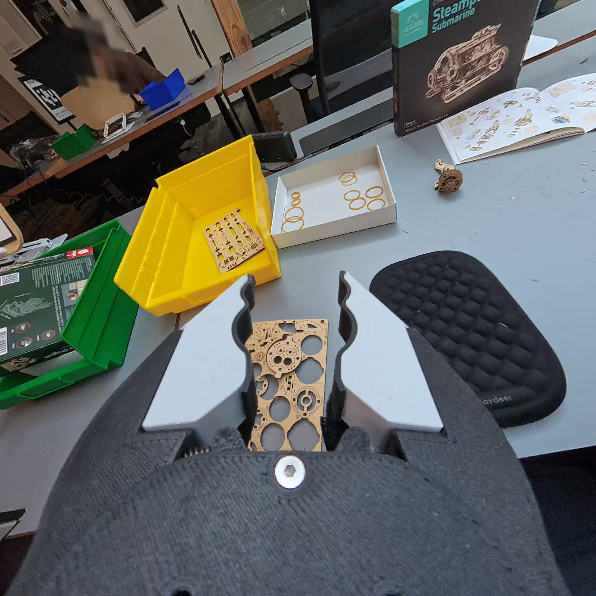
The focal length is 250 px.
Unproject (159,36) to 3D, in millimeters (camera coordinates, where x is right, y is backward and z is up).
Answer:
(-1793, -3242, 3395)

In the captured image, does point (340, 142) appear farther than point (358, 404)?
Yes

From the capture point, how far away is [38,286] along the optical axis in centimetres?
43.3

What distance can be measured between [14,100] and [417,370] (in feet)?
19.76

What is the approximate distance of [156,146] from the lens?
65.59 inches

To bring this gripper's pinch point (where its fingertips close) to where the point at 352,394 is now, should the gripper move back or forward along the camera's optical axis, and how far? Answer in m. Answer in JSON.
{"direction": "back", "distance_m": 0.083}

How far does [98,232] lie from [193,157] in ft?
8.97

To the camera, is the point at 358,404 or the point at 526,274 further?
the point at 526,274

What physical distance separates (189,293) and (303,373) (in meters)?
0.19

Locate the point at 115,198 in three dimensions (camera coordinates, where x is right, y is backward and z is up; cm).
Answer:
(-136.6, -186.6, 74.5)

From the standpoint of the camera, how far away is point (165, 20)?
10.357ft

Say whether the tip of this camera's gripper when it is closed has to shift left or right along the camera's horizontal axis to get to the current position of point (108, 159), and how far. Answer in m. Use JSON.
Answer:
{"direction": "left", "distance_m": 1.334}

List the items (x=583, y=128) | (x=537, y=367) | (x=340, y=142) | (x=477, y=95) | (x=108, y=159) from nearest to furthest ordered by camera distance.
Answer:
(x=537, y=367)
(x=583, y=128)
(x=477, y=95)
(x=340, y=142)
(x=108, y=159)

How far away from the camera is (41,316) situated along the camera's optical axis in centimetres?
39.9

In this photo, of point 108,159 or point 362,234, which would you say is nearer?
point 362,234

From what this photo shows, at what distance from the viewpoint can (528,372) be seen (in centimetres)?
19.9

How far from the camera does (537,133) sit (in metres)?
0.35

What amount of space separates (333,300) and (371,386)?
25.4 cm

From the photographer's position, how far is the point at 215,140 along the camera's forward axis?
3246mm

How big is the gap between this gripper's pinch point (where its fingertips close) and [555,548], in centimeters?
36.7

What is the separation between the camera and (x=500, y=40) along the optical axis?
0.38 metres

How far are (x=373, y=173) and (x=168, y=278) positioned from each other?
399mm

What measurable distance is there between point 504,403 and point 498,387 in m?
0.01

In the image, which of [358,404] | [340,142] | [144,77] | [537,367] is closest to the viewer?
[358,404]

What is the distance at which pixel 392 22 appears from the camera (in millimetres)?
376

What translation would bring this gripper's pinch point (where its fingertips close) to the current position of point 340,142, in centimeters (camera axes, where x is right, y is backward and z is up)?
(9.4, -40.4, 33.2)

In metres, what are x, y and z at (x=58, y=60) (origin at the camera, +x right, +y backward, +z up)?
(-1.242, -1.297, 1.229)
